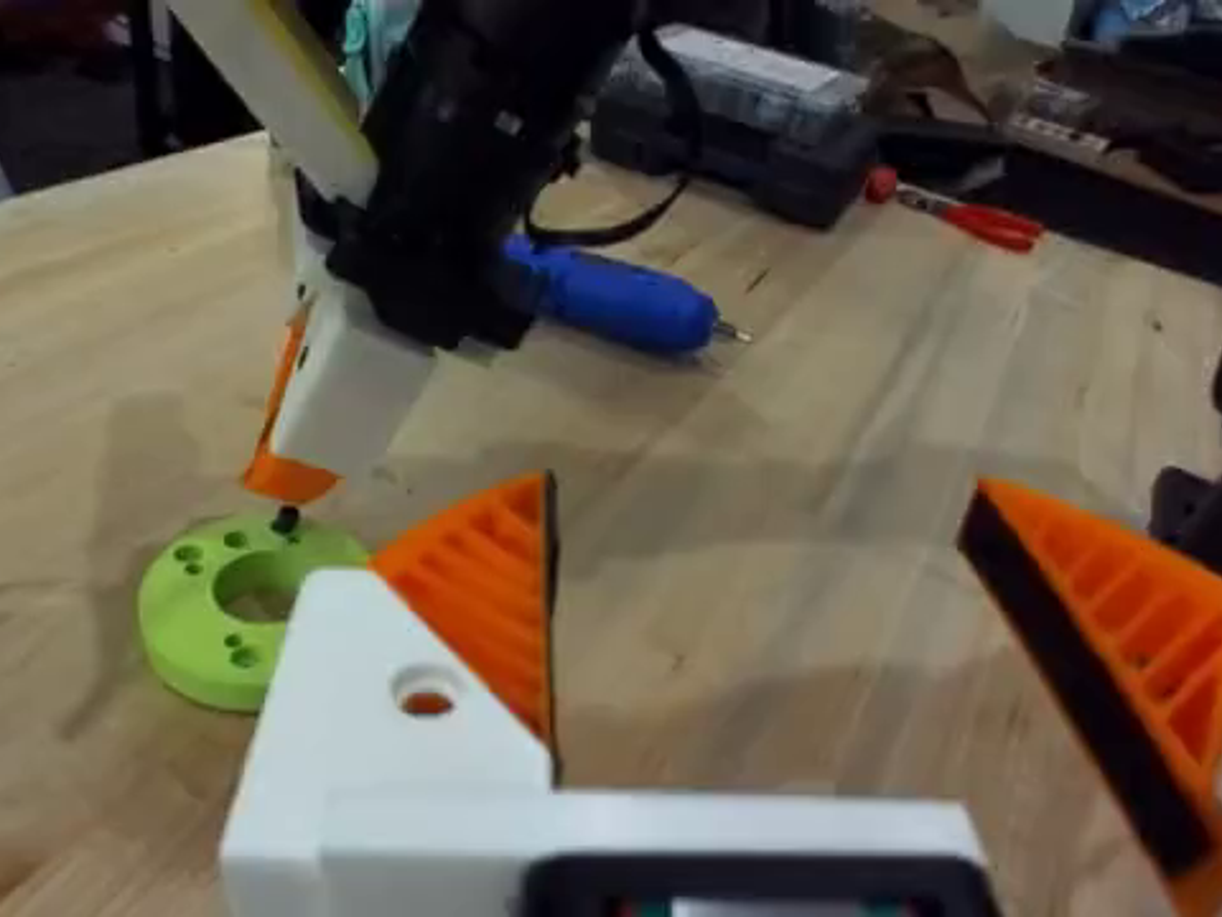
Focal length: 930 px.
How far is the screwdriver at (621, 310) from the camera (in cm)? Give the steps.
Physical size ≈ 4.6 cm
Edges: (613, 339), (635, 266)
Size in pixels = √((635 - 613)² + (339 - 266)²) = 76 px
Depth = focal length × physical size / size in pixels = 930 × 4.6 / 76 = 56.3 cm
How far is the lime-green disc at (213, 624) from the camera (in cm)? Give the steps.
Physical size ≈ 7.1 cm
Edges: (170, 683), (279, 535)
Size in pixels = √((279 - 170)² + (683 - 535)²) = 184 px
Depth = focal length × physical size / size in pixels = 930 × 7.1 / 184 = 35.9 cm
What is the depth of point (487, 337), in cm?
28.4
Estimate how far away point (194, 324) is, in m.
0.524
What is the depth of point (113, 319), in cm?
51.7
